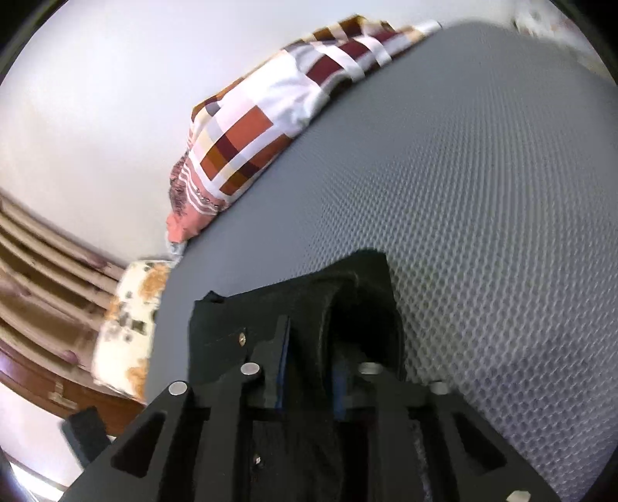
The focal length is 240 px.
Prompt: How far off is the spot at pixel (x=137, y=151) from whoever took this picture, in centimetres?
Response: Around 53.6 centimetres.

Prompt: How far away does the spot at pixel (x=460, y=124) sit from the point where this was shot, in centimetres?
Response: About 14.7 centimetres from the camera.

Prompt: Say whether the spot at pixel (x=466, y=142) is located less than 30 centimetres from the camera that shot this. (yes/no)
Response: Yes

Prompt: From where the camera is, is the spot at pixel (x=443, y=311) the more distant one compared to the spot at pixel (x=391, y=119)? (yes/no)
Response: No

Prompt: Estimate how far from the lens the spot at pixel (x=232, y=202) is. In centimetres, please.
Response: The spot at pixel (x=232, y=202) sits about 48.7 centimetres away.

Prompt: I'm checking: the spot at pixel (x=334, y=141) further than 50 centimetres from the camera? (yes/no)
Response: No

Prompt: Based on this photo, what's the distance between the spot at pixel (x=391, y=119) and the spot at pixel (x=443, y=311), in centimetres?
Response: Best guess: 21.3 centimetres.

